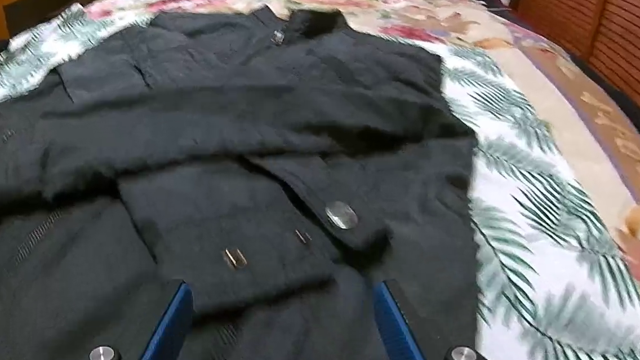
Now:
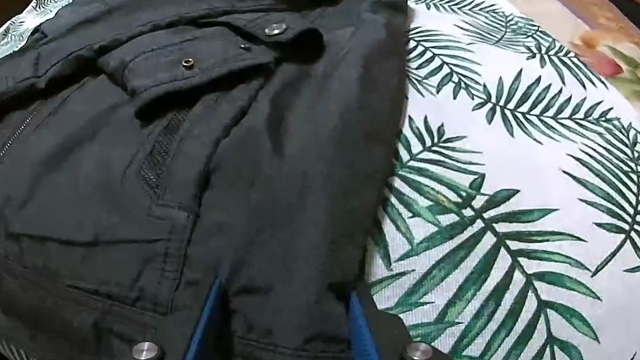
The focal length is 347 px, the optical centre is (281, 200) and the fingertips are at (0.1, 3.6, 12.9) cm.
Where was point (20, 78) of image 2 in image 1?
[24, 175]
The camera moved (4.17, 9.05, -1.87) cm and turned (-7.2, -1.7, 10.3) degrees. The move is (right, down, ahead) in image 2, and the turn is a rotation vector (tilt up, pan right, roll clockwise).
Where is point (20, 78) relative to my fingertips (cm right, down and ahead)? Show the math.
Match in image 1: (24, 175)
Lens distortion: too large to triangulate
Estimated depth ~ 20.9 cm
Right of the camera ~ -21.3 cm
Down from the camera ~ -10.0 cm
Offset = (right, down, depth) - fingertips = (-21.3, -10.0, 20.9) - (0.1, 3.6, 12.9) = (-21.4, -13.6, 8.0) cm
Would the fingertips close on that exact spot? no
